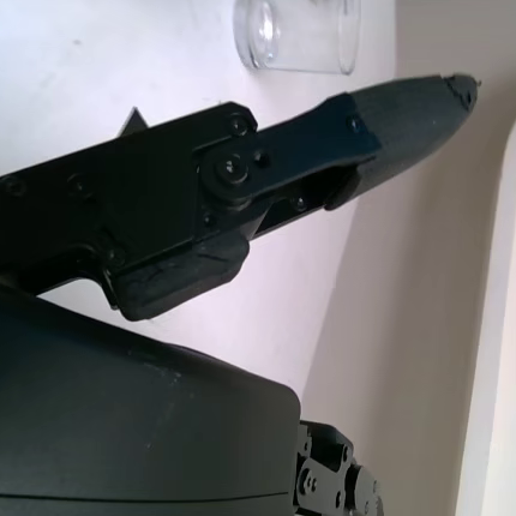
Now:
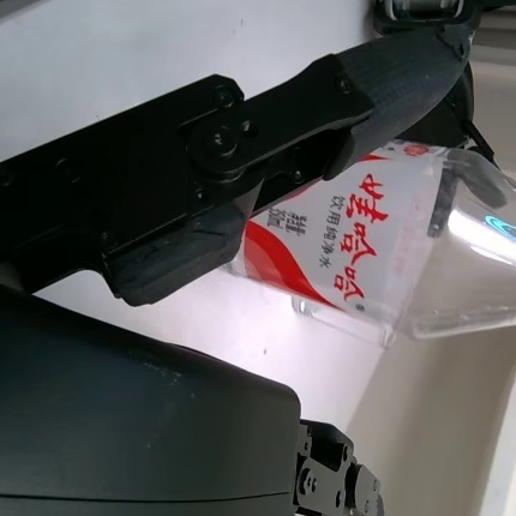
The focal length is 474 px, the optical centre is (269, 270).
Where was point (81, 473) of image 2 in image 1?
on the gripper
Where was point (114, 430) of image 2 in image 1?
on the gripper
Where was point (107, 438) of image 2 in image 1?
on the gripper
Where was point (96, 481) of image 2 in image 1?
on the gripper
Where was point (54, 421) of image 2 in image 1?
on the gripper
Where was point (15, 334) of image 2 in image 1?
on the gripper
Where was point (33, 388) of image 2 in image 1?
on the gripper
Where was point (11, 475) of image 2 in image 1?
on the gripper
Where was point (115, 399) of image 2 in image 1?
on the gripper
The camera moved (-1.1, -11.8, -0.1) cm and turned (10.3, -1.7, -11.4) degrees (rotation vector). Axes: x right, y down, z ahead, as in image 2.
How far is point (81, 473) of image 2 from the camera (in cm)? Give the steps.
Match in image 1: it moves with the camera, so can't triangulate
Estimated depth ≈ 6.1 cm
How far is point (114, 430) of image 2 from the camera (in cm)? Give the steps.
Match in image 1: it moves with the camera, so can't triangulate
Estimated depth ≈ 6.5 cm
